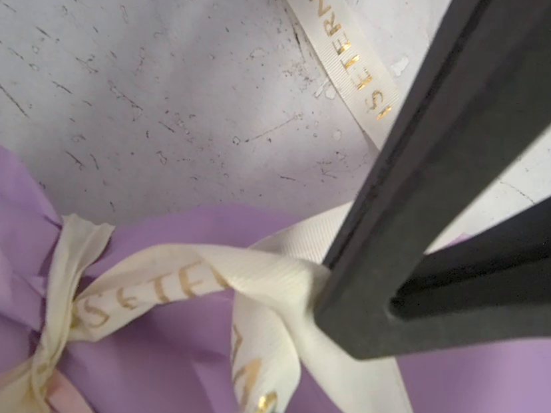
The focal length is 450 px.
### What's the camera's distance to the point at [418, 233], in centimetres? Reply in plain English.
Looking through the camera, the point at [418, 233] is about 7.4 centimetres away.

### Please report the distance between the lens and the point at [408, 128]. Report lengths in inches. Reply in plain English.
Seen from the camera, the point at [408, 128] lies at a depth of 3.1 inches.

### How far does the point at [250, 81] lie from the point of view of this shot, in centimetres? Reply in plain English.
Along the camera's viewing axis, the point at [250, 81] is 19.0 centimetres out.

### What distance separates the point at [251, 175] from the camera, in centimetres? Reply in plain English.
From the viewpoint of this photo, the point at [251, 175] is 19.2 centimetres away.

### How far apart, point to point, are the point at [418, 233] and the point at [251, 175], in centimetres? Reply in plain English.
A straight line from the point at [418, 233] to the point at [251, 175] would be 12.4 centimetres long.

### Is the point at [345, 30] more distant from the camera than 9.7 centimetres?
yes

